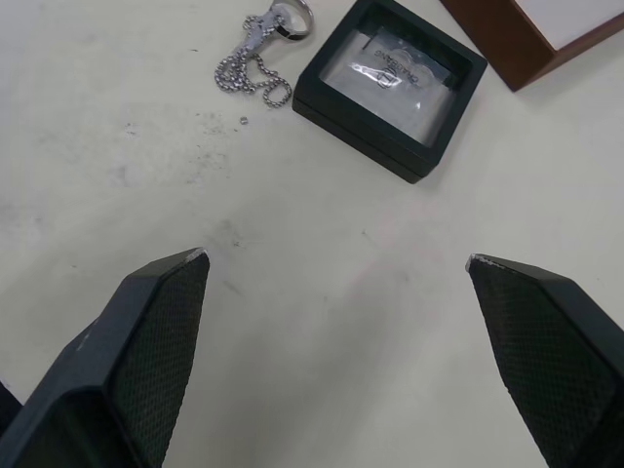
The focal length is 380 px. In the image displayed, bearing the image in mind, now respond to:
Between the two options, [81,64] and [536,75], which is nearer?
[81,64]

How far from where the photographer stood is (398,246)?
0.160m

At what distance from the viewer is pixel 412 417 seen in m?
0.136

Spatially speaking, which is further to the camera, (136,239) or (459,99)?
(459,99)

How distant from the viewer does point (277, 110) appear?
166mm

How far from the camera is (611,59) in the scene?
0.219m

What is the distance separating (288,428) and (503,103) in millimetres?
184

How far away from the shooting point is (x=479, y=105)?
19.3cm

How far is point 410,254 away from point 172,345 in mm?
109

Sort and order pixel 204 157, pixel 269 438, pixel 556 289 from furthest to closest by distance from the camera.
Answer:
pixel 204 157
pixel 269 438
pixel 556 289

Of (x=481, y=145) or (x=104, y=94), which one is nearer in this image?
(x=104, y=94)

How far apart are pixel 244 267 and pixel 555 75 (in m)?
0.200

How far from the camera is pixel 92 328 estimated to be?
0.063 meters

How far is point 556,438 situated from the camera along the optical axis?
0.226ft

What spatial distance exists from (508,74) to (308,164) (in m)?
0.122

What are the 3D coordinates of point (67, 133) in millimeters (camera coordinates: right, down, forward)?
(-92, -37, 143)

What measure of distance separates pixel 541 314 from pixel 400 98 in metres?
0.127

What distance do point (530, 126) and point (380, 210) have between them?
10.0 centimetres

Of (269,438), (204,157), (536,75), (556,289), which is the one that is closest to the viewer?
(556,289)

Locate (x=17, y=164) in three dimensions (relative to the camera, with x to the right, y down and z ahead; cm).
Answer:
(-10.5, -2.4, 13.6)

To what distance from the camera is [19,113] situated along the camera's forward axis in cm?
14.0

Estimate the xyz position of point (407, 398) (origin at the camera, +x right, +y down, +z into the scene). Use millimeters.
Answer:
(35, 61, 139)

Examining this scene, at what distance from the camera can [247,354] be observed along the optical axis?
13.2cm
